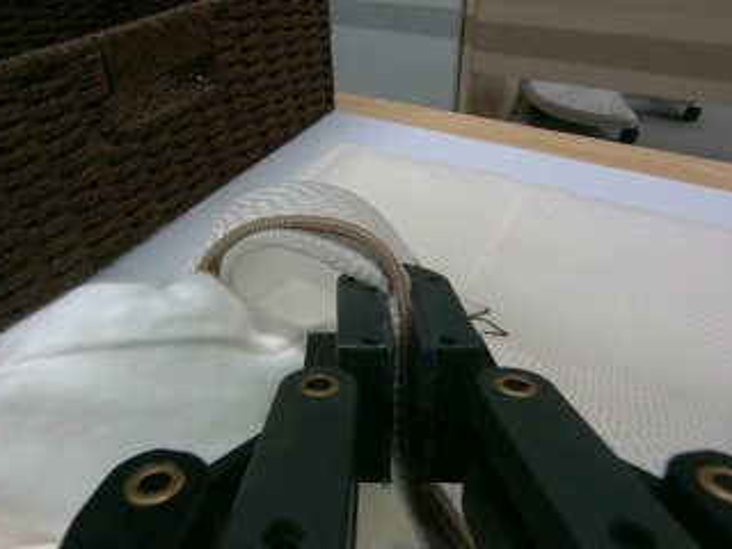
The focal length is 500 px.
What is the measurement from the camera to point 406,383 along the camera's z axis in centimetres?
8.8

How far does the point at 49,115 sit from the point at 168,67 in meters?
0.077

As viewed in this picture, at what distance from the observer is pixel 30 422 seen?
151 millimetres

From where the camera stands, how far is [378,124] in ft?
1.393

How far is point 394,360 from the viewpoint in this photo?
8.1cm

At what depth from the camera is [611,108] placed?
167.1cm

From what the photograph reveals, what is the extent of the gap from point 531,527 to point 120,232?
0.951 ft

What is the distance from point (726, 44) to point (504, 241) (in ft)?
3.843

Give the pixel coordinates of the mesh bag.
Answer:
[605, 261]

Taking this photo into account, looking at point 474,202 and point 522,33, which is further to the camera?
point 522,33

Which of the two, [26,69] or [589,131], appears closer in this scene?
[26,69]

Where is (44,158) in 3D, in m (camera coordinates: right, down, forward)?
(-0.160, -0.057, 0.239)

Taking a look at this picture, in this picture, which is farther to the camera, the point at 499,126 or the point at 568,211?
the point at 499,126

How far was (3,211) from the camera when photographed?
0.229 metres

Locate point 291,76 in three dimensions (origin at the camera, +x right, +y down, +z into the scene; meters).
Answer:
(-0.058, -0.154, 0.384)

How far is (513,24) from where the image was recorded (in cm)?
128.7

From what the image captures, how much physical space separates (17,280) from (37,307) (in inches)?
0.77

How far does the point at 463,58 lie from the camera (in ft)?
4.569
